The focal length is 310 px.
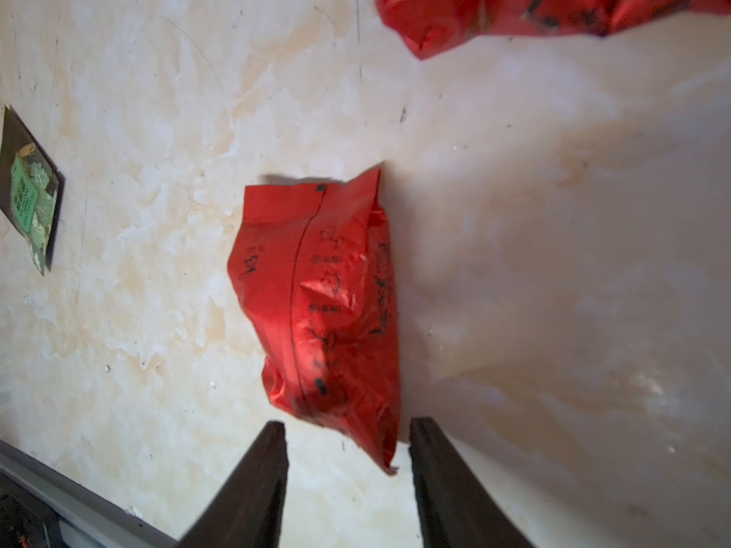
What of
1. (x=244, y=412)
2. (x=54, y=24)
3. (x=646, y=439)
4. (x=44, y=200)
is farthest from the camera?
(x=44, y=200)

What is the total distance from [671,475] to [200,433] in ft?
0.630

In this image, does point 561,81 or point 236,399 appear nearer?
point 561,81

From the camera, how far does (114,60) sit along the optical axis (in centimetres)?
15.2

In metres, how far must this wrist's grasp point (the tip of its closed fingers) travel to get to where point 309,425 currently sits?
0.042

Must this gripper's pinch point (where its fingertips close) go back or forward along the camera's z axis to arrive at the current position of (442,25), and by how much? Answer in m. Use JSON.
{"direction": "back", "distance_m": 0.032}

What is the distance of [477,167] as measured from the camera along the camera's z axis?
9.1 centimetres

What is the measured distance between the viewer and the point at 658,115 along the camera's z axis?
0.244 feet

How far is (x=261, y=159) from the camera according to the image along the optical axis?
12.2 centimetres

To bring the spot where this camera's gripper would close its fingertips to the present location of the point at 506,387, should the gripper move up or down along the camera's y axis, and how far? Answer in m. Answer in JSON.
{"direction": "up", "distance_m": 0.018}

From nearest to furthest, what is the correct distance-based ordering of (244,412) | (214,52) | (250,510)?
(250,510)
(214,52)
(244,412)

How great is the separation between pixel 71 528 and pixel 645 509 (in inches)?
16.81

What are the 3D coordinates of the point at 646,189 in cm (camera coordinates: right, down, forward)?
(6.6, -1.9, 7.7)

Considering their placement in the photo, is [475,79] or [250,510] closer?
[250,510]

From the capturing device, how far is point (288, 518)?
14.6 centimetres

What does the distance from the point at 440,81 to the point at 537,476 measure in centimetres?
11.4

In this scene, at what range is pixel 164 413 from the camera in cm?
17.9

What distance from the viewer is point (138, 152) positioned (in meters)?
0.154

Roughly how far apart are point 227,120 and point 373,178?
74 millimetres

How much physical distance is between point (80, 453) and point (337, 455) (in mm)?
267

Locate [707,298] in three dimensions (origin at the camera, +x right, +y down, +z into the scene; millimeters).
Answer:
(78, 5, 76)

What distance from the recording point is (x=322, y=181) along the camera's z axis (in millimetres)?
112

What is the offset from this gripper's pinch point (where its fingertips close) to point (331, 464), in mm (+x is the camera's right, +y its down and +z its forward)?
(-8, 25, 34)

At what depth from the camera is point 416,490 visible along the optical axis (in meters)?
0.095

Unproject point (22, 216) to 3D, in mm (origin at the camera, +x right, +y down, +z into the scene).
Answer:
(-257, -40, 211)

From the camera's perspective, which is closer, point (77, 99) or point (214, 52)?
point (214, 52)

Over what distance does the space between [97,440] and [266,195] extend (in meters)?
0.253
